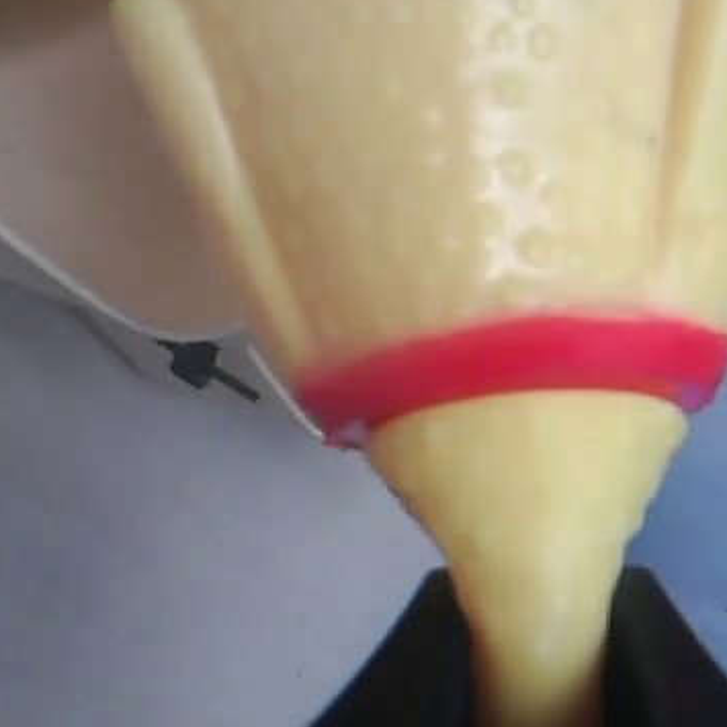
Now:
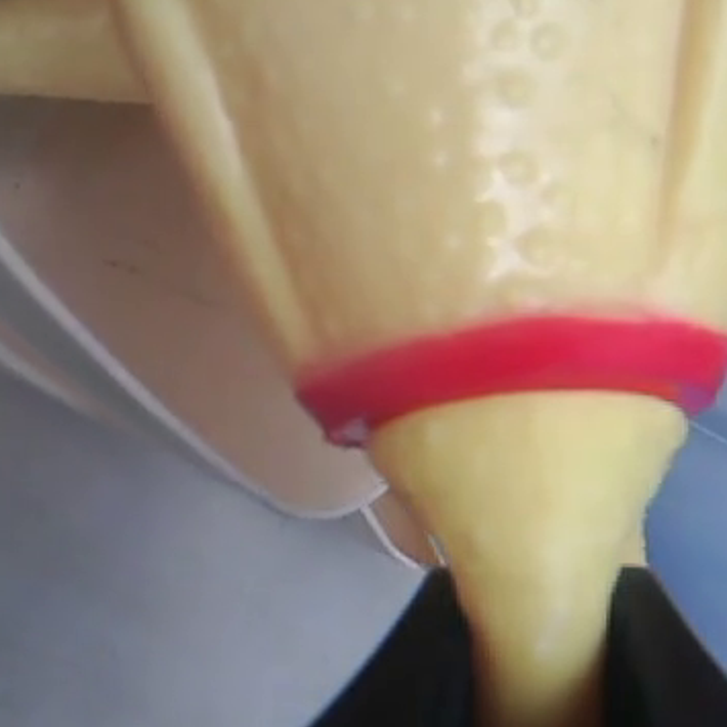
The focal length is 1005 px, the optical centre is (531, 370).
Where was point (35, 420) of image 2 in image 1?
out of view
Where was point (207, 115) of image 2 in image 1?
moved
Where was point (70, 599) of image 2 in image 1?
[4, 496]
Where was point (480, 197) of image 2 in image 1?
moved
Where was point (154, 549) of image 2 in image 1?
[88, 451]
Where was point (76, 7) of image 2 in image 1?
out of view
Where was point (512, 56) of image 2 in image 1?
moved
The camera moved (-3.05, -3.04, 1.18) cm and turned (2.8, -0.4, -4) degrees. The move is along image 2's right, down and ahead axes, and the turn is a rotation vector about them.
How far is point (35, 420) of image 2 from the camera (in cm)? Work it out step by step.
In image 1: out of view, so can't triangulate
Depth by eye ≈ 32.4 cm
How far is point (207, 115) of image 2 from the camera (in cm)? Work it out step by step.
In image 1: it moved, so can't triangulate
Depth by eye ≈ 9.2 cm
